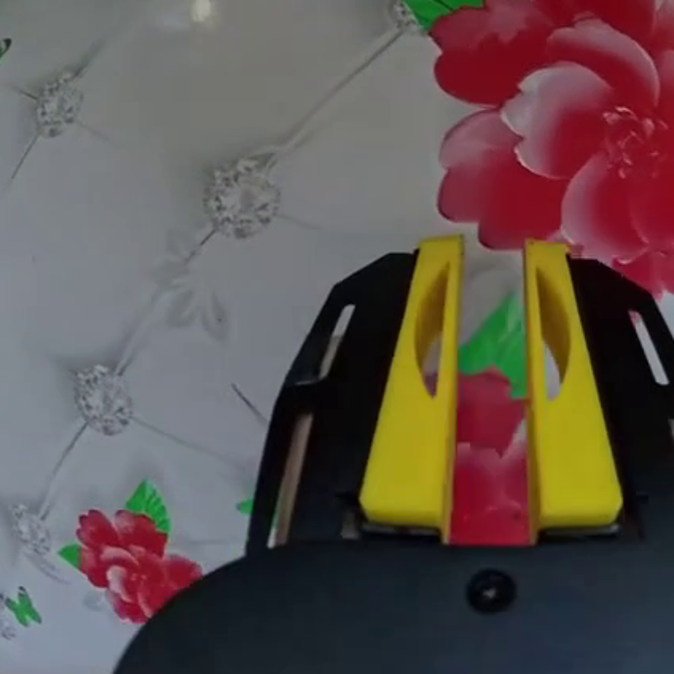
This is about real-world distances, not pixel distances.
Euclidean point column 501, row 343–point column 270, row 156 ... 12.8 centimetres.
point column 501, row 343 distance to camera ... 18.5 centimetres.
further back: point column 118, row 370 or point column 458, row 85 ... Point column 118, row 370.
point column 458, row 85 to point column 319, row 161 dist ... 7.0 centimetres.
